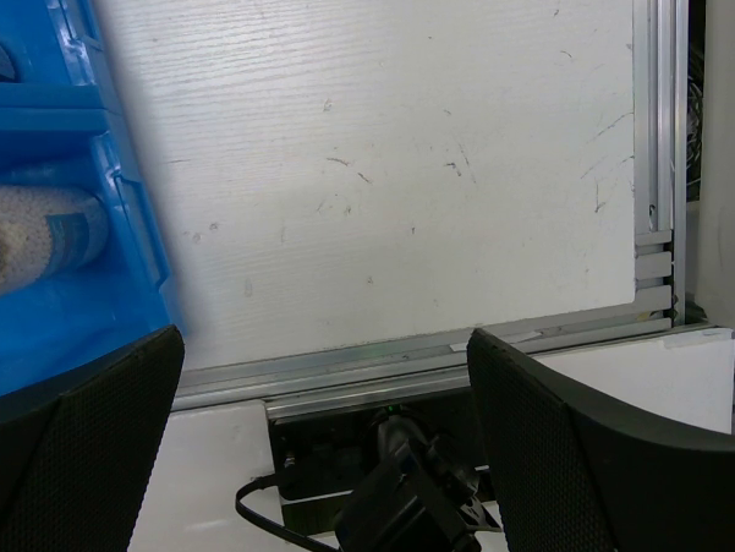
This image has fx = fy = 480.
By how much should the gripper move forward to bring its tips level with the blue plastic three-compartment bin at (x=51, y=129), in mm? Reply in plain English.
Along the gripper's pointing direction, the blue plastic three-compartment bin at (x=51, y=129) lies ahead of the fingertips by 140 mm.

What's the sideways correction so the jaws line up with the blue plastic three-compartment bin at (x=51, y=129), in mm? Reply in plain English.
Lining my fingers up with the blue plastic three-compartment bin at (x=51, y=129) takes a sideways move of 149 mm left.

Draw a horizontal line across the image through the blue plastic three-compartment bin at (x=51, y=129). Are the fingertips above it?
No.

